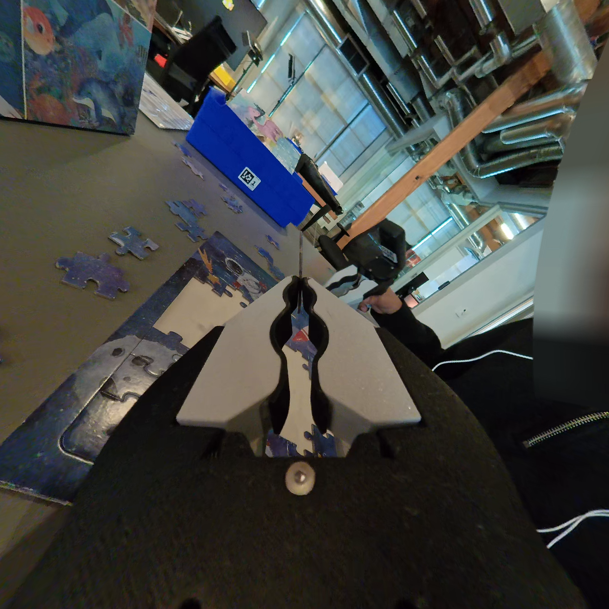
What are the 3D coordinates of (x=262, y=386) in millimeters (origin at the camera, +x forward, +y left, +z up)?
(73, 12, -24)

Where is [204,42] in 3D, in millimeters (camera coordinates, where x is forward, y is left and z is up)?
(1649, 646, 1688)

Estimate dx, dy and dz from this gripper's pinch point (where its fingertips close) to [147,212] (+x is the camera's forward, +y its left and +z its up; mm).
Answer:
(101, 156, 77)

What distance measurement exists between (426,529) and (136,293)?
20.1 centimetres

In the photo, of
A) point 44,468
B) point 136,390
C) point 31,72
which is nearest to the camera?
point 44,468

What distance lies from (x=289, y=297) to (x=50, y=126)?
0.289m

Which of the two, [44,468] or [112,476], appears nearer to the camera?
[112,476]

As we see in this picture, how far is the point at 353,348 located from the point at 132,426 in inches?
2.57

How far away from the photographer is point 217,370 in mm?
78

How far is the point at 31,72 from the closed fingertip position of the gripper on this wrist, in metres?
0.266

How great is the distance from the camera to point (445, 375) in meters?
0.431

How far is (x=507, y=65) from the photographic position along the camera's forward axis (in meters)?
2.738

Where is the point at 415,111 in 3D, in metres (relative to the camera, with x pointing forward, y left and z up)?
(4.833, -2.103, 3.651)

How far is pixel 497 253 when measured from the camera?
283.7cm

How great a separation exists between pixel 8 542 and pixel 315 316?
0.405 feet

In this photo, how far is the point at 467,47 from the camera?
3.130 metres

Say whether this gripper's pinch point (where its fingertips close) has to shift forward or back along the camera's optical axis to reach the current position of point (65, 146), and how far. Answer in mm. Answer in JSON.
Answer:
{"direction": "forward", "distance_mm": 72}

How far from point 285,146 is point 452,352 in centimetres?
67.4

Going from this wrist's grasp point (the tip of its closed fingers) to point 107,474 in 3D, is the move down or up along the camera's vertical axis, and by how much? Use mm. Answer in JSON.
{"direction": "down", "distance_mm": 50}

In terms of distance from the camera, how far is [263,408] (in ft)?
0.225

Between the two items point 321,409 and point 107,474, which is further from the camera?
point 321,409

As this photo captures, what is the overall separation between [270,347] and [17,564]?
0.339 feet

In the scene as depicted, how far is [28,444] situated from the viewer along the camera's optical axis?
0.098 meters

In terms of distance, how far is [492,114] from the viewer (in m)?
2.419

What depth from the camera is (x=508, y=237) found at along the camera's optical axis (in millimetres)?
3825

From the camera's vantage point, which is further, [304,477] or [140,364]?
[140,364]

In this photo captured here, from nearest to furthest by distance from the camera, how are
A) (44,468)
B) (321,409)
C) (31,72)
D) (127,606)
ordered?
(127,606), (321,409), (44,468), (31,72)
